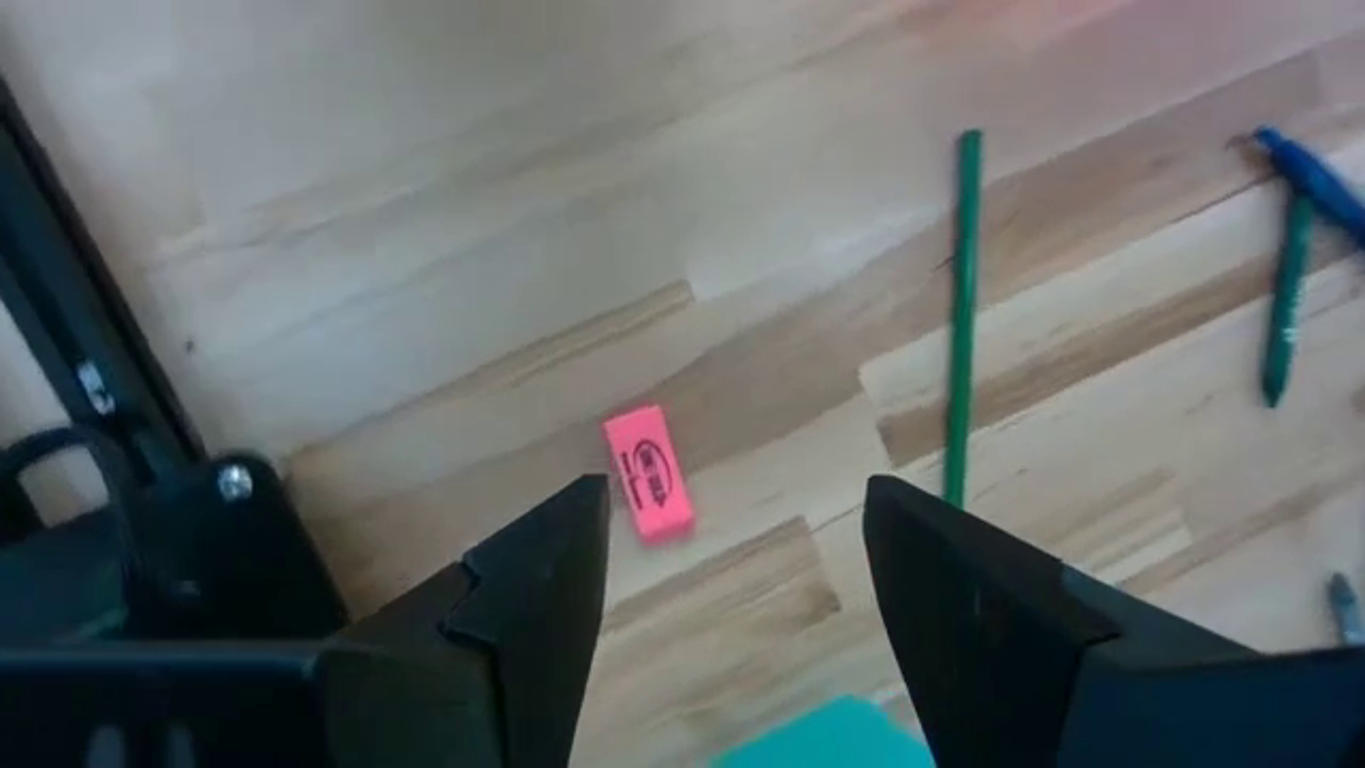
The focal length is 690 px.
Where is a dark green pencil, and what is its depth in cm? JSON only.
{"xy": [1282, 338], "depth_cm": 28.8}
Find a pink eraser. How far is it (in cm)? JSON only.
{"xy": [636, 429], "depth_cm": 24.9}
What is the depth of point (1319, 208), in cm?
28.6
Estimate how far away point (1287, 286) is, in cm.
28.7
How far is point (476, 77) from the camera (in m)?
0.232
